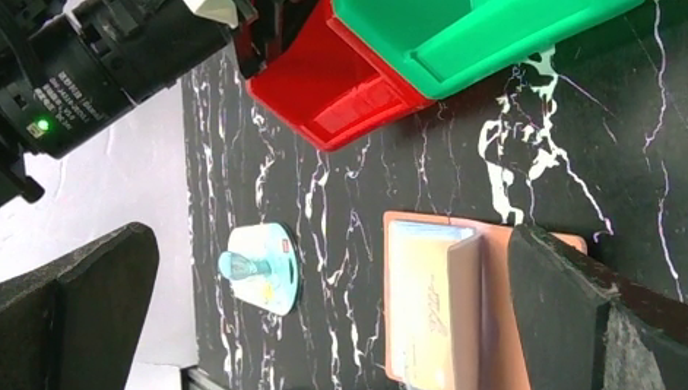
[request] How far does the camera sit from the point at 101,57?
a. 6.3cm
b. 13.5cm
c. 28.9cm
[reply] c
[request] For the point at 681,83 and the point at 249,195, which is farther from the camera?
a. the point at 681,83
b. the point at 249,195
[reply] b
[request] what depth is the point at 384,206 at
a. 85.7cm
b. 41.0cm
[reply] b
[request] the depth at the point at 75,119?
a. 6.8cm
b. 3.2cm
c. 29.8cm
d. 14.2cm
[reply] c
